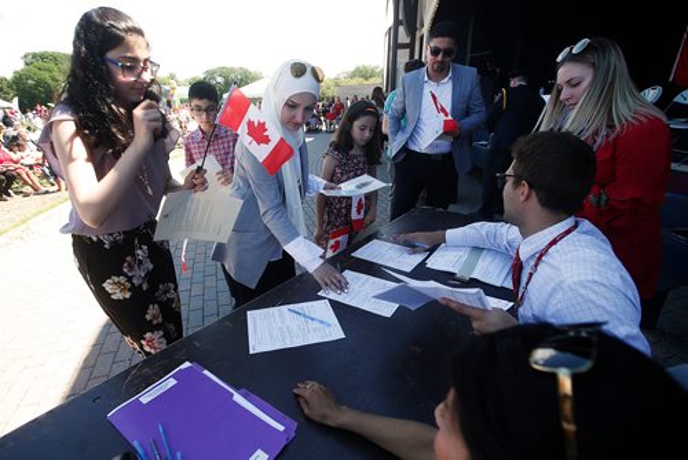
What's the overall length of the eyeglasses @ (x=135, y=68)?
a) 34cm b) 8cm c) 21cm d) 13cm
d
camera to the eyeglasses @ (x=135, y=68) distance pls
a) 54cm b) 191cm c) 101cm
c
